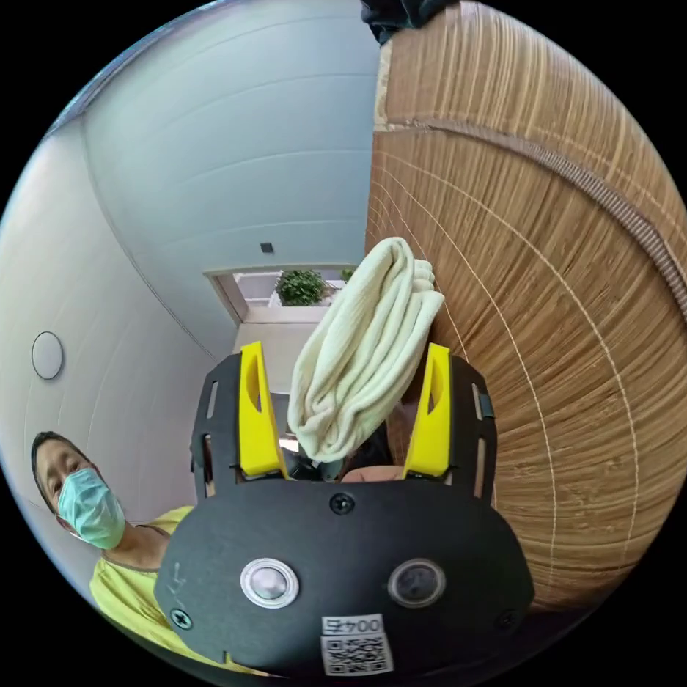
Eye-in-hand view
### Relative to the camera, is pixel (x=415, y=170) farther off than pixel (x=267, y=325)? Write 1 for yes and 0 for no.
0

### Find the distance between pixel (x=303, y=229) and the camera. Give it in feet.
About 5.2 feet.

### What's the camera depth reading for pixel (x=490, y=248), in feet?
About 0.5 feet.

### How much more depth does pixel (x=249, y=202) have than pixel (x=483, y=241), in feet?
About 3.9 feet.

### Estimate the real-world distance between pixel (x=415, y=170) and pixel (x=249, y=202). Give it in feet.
About 5.2 feet.

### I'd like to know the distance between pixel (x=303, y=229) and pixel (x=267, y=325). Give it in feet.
About 5.1 feet.

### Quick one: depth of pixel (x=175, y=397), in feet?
About 7.2 feet.

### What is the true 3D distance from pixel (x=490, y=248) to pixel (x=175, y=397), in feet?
About 10.8 feet.

